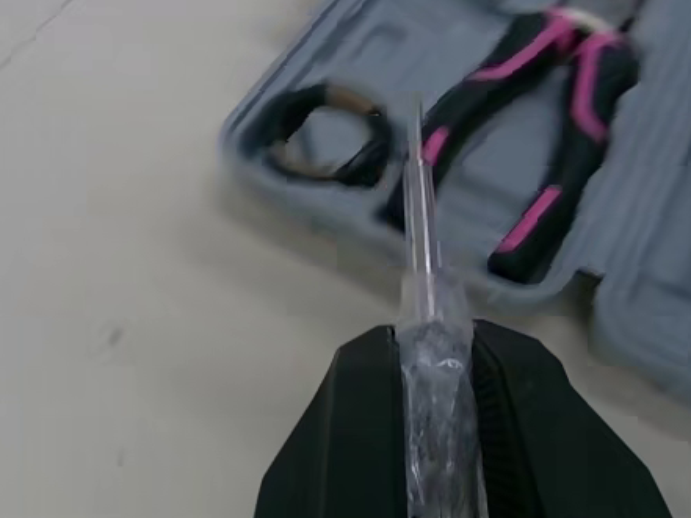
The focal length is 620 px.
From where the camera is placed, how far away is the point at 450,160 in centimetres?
20.1

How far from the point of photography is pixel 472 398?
3.21 inches

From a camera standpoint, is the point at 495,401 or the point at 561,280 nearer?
the point at 495,401

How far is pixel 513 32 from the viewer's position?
0.735 ft

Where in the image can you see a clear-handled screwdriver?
(434,337)

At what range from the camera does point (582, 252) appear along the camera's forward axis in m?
0.176

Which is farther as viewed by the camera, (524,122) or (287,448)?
(524,122)

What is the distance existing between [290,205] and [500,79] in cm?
8.4

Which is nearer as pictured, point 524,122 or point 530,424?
point 530,424

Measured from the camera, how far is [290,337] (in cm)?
18.8

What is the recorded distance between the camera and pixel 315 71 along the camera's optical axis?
231mm

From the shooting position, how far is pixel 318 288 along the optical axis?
195 millimetres

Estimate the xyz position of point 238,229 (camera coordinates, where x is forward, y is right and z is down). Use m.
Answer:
(0.209, -0.035, -0.010)

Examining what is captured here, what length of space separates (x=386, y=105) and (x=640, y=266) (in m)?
0.098

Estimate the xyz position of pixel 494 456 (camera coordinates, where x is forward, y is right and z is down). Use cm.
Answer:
(7.1, 1.8, 2.3)

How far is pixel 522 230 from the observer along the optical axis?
18.1 cm

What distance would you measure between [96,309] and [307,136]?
0.089 m

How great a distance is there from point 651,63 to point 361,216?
0.116m
